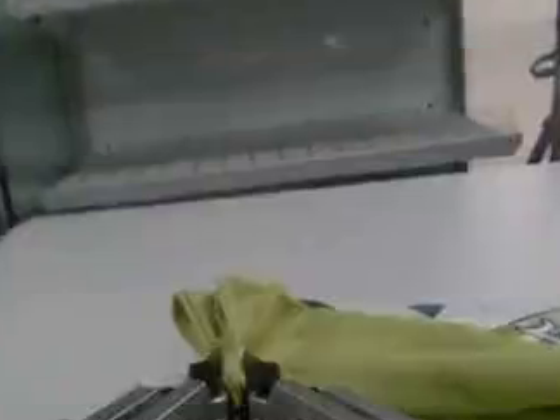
how far away is the point at x=365, y=76 from the point at x=121, y=199
[centimetres] Leave out the unit.
67
Would the point at x=365, y=76 be more than 200 centimetres from the camera in this shot? True or false?
False.
How far is the point at x=101, y=61 from me, looking through this camera in centimetres? Leave out the unit.
137
Tell me the distance from the viewpoint to the point at x=168, y=76. [centimetres] Leave out the unit.
139
Depth reading at the point at x=325, y=50 in centimetres? Leave out the unit.
140
